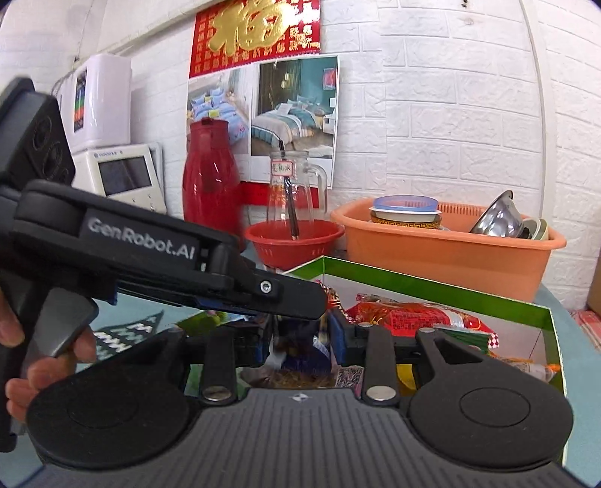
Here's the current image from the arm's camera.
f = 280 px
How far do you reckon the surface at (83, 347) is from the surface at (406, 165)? 55.3 cm
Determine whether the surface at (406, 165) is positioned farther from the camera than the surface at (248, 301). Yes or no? yes
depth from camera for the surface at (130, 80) 60.7 cm
